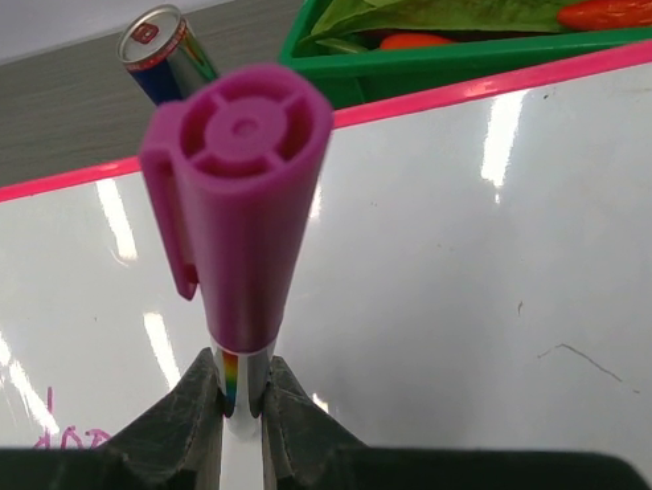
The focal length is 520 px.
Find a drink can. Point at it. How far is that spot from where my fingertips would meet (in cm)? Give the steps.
Where the fingertips would meet: at (242, 365), depth ≈ 14.9 cm
Drink can: at (160, 52), depth ≈ 33.2 cm
Forward = object depth − fingertip depth = 33.2 − 14.9 = 18.3 cm
Right of the fingertips ≈ -5.6 cm
Down from the fingertips ≈ -17.9 cm
Distance = √(forward² + right² + down²) = √(18.3² + (-5.6)² + (-17.9)²) = 26.2 cm
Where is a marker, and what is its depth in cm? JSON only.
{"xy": [230, 156], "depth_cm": 4.3}
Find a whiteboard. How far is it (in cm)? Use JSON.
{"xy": [480, 302], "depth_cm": 16.1}
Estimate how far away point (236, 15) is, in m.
0.541
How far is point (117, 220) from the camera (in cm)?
19.9
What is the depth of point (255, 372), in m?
0.099
